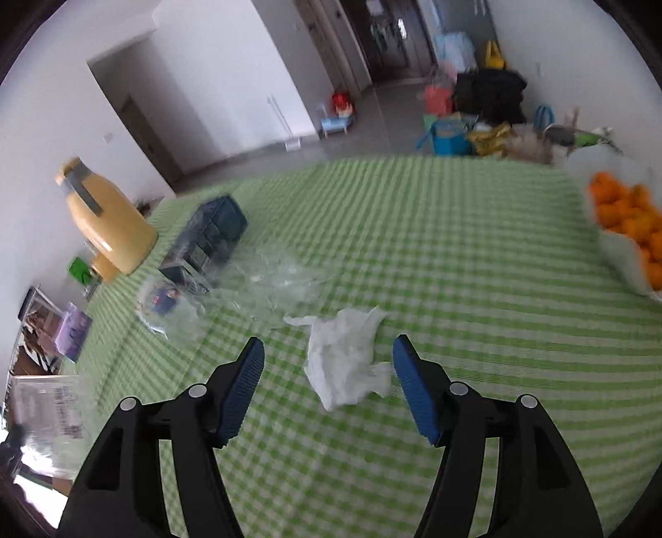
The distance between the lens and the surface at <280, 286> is 272mm.
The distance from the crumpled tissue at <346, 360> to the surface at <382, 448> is 72mm.
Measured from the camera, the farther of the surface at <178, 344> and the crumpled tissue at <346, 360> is the surface at <178, 344>.
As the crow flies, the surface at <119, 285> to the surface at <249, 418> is 533mm.
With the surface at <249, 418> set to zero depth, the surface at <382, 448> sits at -46mm.
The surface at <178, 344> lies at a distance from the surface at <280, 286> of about 159mm.
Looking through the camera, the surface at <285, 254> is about 300mm away.
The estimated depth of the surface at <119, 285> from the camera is 470mm.
